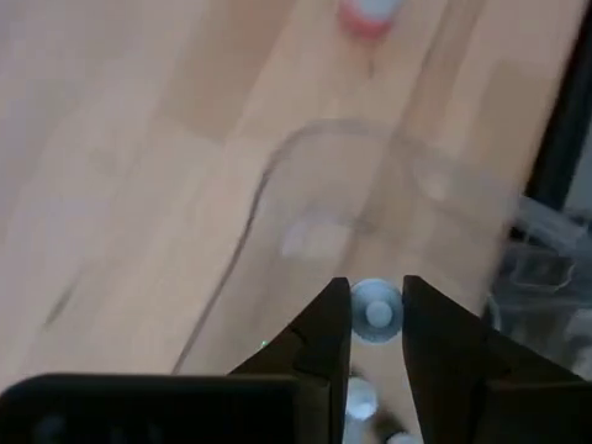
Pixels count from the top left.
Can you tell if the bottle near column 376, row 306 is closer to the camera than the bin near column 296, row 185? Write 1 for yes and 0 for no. 1
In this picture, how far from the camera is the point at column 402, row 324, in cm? 7.8 cm or so.
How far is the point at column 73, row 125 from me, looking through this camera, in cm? It's roughly 24.5 cm from the lens.
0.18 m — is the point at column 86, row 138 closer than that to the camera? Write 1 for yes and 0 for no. 0
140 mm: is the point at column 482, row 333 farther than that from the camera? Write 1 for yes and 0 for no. 0
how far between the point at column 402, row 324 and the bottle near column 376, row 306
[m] My estimate is 0.016 m.
